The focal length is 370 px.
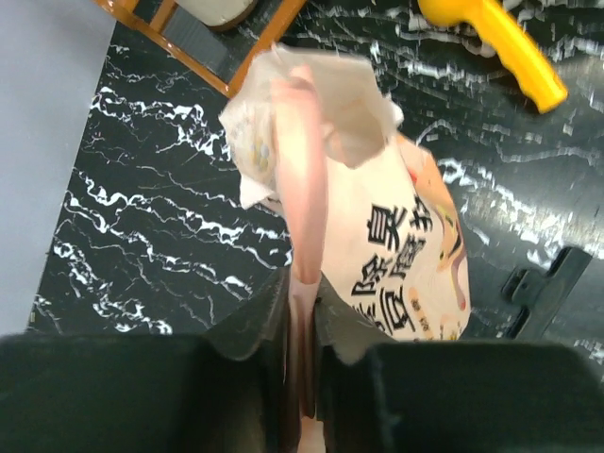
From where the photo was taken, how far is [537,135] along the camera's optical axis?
332mm

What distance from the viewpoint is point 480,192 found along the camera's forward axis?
348 millimetres

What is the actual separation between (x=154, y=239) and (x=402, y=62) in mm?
378

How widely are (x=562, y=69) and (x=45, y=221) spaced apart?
691 mm

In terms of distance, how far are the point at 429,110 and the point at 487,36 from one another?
78 millimetres

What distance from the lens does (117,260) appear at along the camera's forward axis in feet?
1.716

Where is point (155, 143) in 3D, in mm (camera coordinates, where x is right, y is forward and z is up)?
(-205, 508, 119)

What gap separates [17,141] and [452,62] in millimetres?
558

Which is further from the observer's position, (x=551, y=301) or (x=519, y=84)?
(x=519, y=84)

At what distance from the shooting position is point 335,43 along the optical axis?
0.414 metres

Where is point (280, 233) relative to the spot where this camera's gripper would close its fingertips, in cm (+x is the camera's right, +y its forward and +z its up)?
(-2.4, 27.7, 1.5)

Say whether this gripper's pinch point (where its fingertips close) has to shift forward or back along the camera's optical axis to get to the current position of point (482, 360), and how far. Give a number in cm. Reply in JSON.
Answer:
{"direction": "back", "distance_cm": 11.5}

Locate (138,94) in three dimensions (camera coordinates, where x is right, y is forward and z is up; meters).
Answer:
(-0.238, 0.527, 0.195)

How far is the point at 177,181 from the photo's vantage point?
48.9 cm

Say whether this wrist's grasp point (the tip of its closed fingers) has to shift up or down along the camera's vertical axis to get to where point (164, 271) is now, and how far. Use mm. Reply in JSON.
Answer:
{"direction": "down", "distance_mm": 36}

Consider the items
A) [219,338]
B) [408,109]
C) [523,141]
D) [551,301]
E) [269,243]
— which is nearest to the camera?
[219,338]

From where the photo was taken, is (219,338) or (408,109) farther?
(408,109)

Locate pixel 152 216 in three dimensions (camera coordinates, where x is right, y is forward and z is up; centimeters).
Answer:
(-20.7, 50.3, 1.8)

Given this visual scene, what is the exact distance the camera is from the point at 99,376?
3.2 centimetres

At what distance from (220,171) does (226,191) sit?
2.8 cm

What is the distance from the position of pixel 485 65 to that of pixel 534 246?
0.586ft

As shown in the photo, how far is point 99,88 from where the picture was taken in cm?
55.9

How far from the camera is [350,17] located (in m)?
0.408

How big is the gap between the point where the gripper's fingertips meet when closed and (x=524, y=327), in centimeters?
26.9

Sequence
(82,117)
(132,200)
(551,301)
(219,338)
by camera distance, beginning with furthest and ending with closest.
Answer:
1. (82,117)
2. (132,200)
3. (551,301)
4. (219,338)

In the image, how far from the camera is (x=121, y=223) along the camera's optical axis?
1.721ft

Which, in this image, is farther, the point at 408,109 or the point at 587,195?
the point at 408,109
